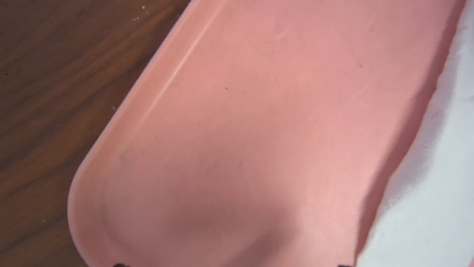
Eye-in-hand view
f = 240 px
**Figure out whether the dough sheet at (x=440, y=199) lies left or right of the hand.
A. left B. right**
B

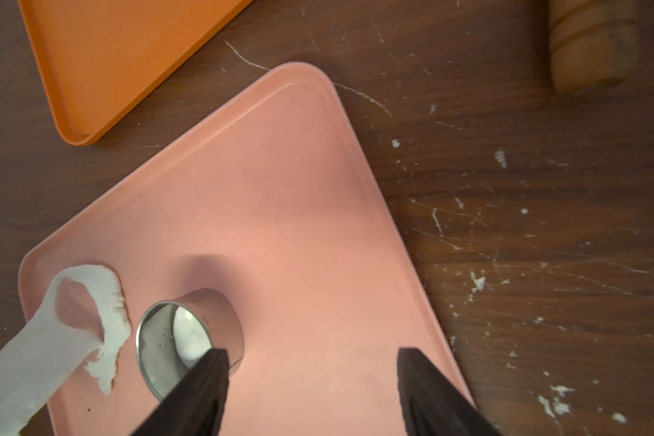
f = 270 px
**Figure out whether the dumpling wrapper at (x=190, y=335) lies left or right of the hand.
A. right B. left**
B

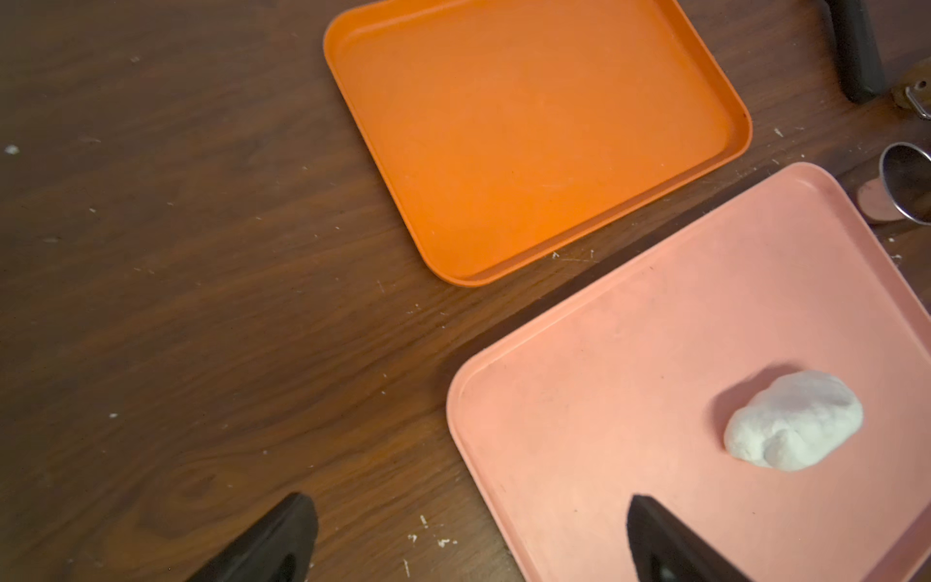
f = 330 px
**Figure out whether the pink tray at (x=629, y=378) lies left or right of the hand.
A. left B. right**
B

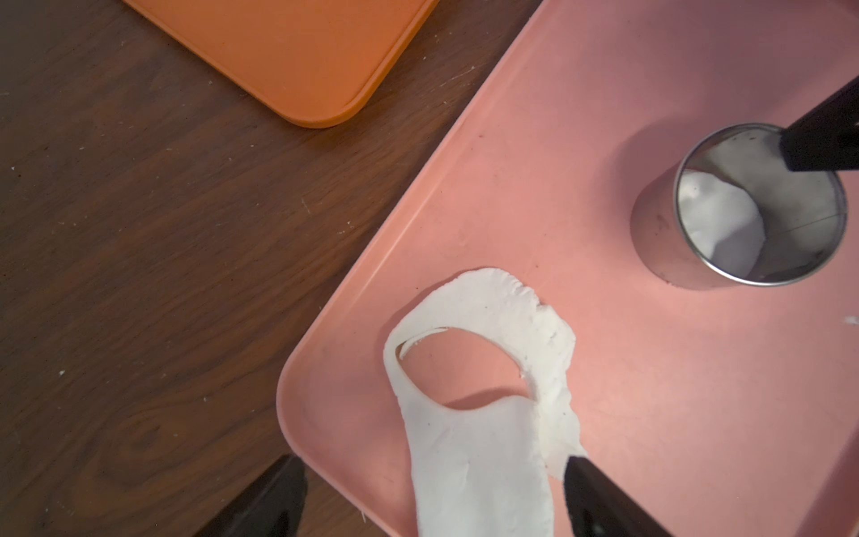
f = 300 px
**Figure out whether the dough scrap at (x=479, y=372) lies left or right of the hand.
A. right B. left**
A

